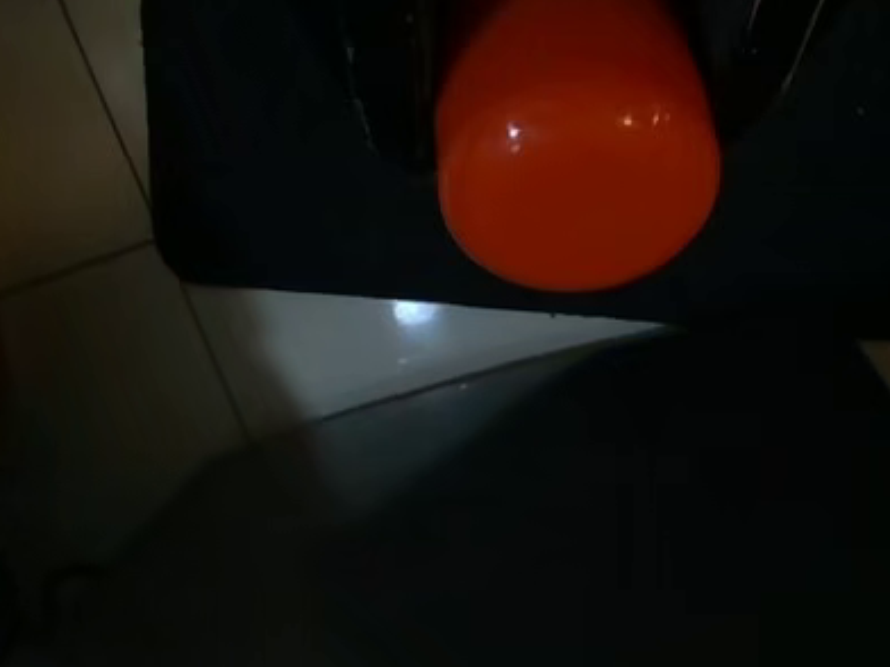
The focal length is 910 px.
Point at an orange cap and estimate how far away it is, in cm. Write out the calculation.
Pixel: (573, 119)
Edges: (441, 94), (697, 79)
Span in pixels = √((697 − 441)² + (94 − 79)²) = 256 px
True span ≈ 2.1 cm
Distance from the camera = focal length × true span ÷ span in pixels = 910 × 2.1 ÷ 256 = 7.5 cm
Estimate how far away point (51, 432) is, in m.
0.864
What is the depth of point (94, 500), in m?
0.878
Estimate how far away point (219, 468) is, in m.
0.819
